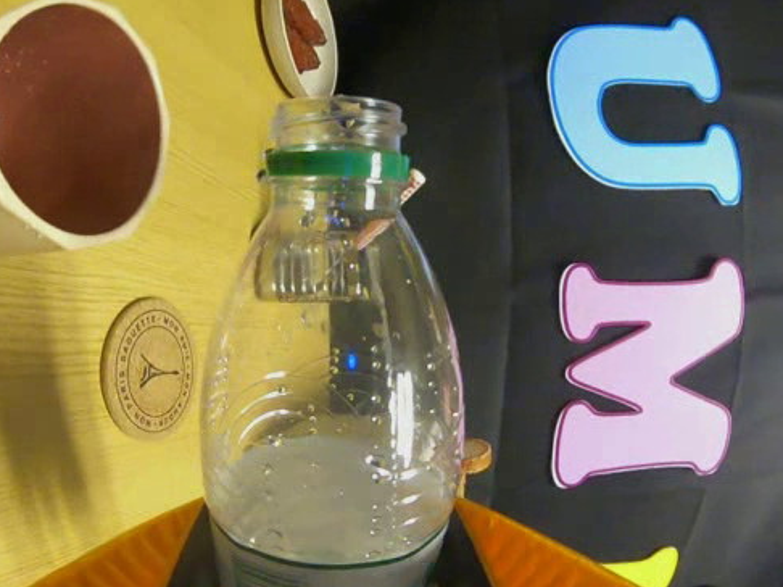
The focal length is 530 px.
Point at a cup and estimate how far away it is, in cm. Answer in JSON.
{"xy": [4, 128], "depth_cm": 16.2}
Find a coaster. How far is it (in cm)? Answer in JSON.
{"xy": [149, 368], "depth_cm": 28.3}
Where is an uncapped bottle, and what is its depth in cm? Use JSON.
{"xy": [332, 395], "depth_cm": 9.8}
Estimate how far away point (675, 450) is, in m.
0.59
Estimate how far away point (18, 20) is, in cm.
9.7
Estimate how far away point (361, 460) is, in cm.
9.8
